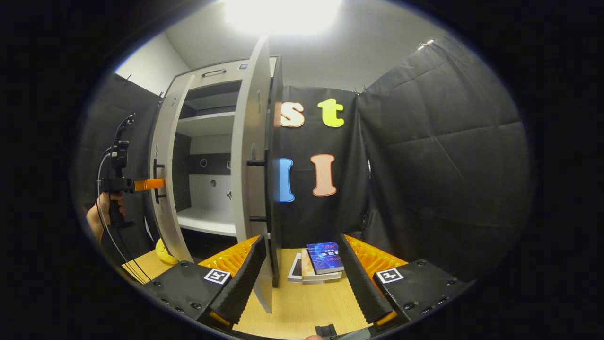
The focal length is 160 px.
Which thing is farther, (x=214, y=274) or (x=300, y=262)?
(x=300, y=262)

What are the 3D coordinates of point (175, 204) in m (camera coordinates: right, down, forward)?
(-0.622, 0.186, 0.538)

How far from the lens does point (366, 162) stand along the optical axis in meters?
1.051

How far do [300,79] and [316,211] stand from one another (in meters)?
1.273

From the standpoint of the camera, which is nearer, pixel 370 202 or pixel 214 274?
pixel 214 274

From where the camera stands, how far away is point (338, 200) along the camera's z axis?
1070 mm

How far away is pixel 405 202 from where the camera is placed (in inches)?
27.37

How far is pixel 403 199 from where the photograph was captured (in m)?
0.712

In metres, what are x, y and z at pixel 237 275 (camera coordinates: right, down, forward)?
(-0.041, 0.076, 0.068)

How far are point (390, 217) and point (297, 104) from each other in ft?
3.778

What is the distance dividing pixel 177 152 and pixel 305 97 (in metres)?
1.047

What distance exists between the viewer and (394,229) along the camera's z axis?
0.749m

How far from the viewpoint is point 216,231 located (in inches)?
17.08

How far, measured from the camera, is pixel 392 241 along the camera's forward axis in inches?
29.30

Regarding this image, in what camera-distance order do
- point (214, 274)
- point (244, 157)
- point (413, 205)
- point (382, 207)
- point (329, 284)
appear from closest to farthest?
point (214, 274)
point (244, 157)
point (329, 284)
point (413, 205)
point (382, 207)

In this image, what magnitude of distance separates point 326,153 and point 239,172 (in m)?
0.952

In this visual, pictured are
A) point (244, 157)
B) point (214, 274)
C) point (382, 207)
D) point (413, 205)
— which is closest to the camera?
point (214, 274)

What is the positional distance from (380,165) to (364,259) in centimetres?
95.7

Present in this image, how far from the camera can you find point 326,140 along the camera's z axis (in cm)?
110.9

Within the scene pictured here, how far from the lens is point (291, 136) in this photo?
1.085m

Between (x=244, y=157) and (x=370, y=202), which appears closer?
(x=244, y=157)

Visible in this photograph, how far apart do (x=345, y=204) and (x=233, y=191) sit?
100.4 cm

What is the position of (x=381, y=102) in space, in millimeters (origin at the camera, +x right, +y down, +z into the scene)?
(536, -516, 831)
